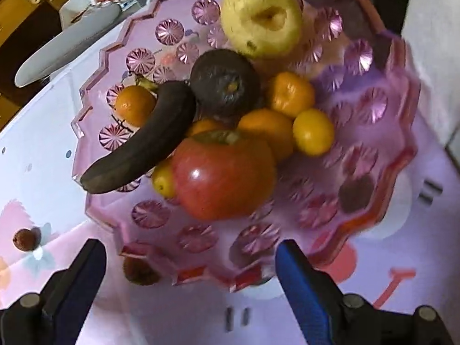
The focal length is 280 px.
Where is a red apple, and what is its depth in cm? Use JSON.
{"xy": [224, 172], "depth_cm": 15.5}
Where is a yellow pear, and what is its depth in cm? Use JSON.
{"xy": [259, 13], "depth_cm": 19.0}
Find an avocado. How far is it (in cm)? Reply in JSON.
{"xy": [224, 80], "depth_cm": 19.7}
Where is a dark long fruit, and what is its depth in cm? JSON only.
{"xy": [152, 144], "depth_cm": 19.8}
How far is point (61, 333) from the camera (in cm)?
6.8
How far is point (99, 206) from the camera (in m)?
0.21
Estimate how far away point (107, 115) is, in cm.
25.6
